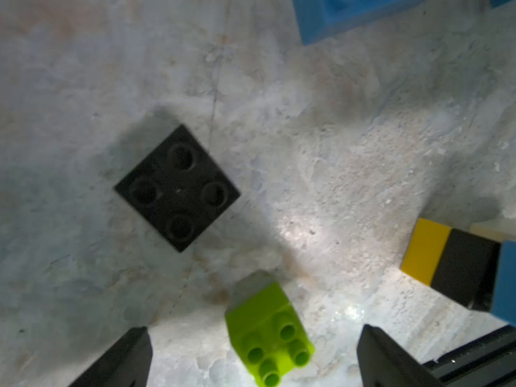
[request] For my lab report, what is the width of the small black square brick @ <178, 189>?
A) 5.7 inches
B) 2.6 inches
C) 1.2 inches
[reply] C
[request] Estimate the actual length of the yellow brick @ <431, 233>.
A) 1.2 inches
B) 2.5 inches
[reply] A
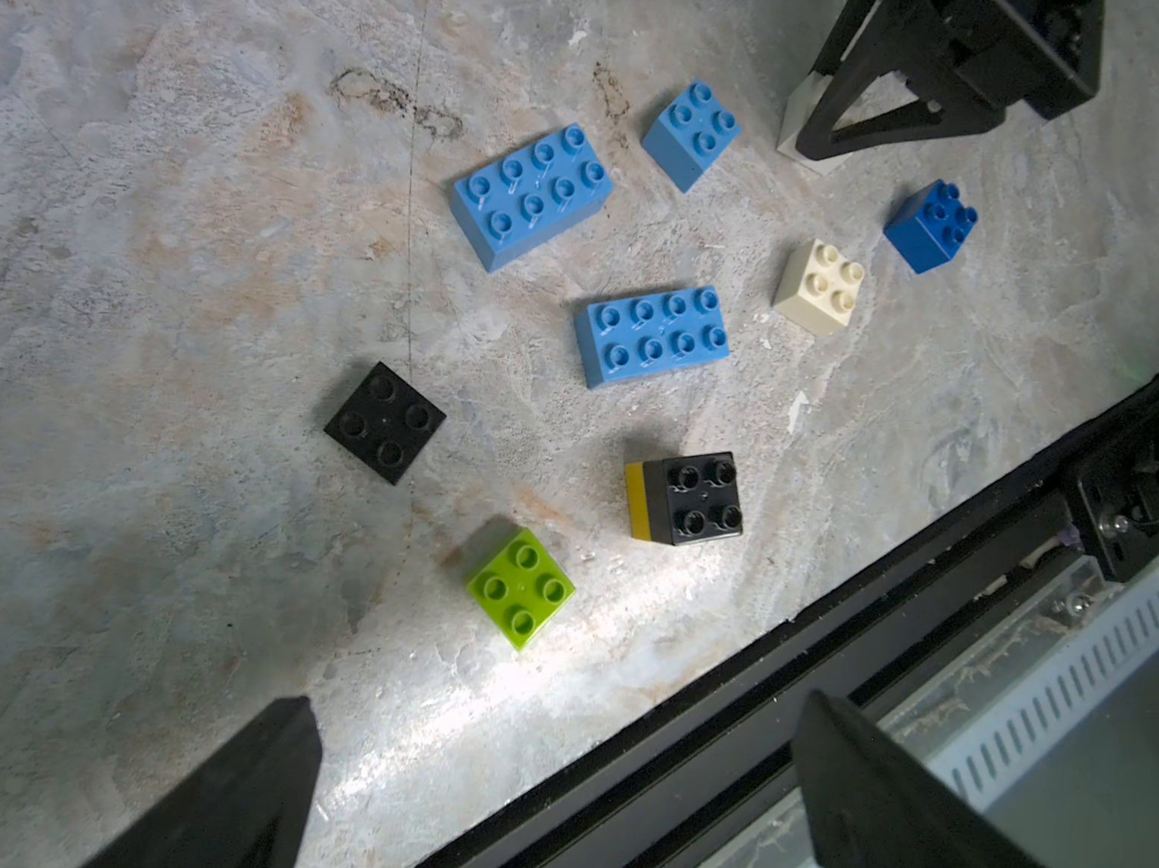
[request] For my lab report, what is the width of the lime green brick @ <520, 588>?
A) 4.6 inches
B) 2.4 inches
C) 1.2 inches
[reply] C
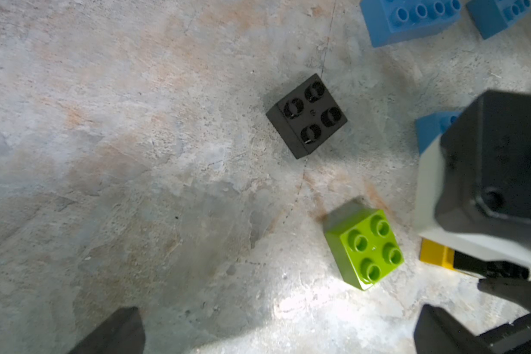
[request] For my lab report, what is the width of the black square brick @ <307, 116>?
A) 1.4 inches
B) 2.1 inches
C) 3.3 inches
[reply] A
